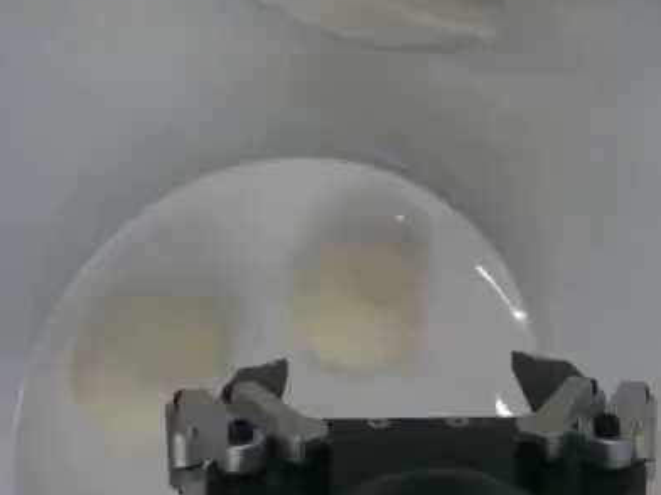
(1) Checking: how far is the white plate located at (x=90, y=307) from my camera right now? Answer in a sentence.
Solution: The camera's distance to the white plate located at (x=90, y=307) comes out to 304 mm.
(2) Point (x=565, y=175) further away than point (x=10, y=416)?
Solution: Yes.
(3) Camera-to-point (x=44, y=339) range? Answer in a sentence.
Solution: Seen from the camera, point (x=44, y=339) lies at a depth of 297 mm.
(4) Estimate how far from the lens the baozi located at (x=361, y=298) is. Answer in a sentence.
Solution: The baozi located at (x=361, y=298) appears at a camera distance of 346 mm.
